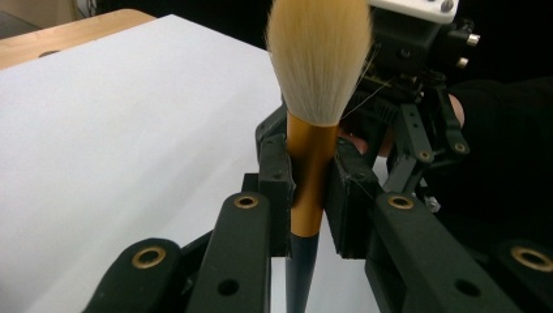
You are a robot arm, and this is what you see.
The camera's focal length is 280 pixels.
Given 0.6m, is point (x=183, y=171) nearer the camera than that? Format: JSON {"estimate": true}
What distance is point (x=408, y=39) from the camera at, in m? Format: JSON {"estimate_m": 0.162}
1.1m — is point (x=260, y=52) closer than that to the camera? Format: JSON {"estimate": true}
Depth comparison between point (x=115, y=94) and point (x=313, y=13): which is farther? Format: JSON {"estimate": "point (x=115, y=94)"}
Is the camera more than 0.2m away from point (x=154, y=124)? Format: JSON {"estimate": true}
Compute the depth of point (x=360, y=283) in camera coordinates. Answer in m. Format: JSON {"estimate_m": 0.249}
